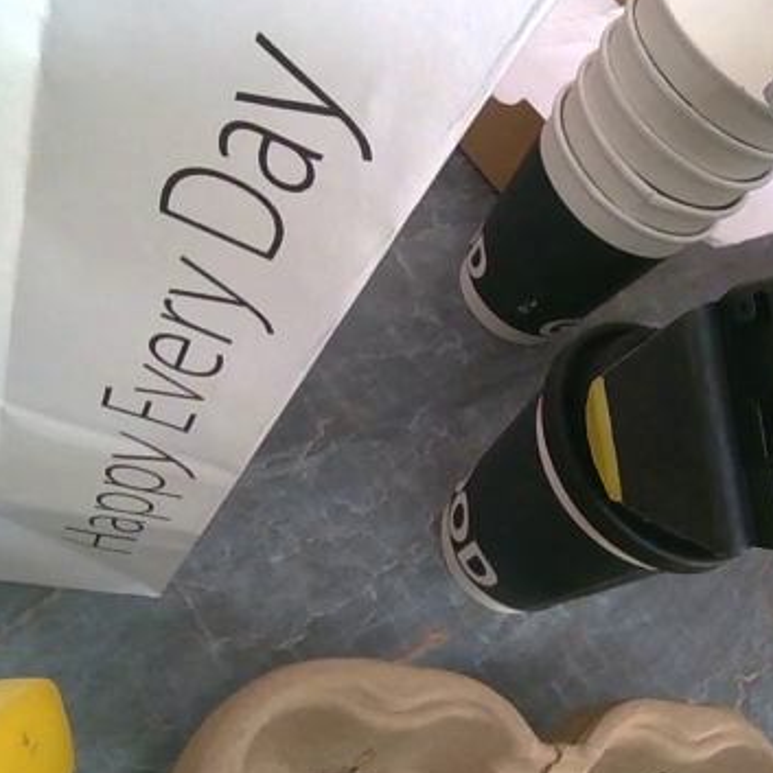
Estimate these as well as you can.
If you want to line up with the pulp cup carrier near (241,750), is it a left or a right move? Left, judging by the image.
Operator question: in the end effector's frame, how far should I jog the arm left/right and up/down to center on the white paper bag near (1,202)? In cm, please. Go 7.8 cm left and 4.1 cm up.
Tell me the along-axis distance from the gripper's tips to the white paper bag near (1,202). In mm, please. Looks like 67 mm.
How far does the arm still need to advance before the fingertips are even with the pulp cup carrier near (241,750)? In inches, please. About 3.6 in, forward only.
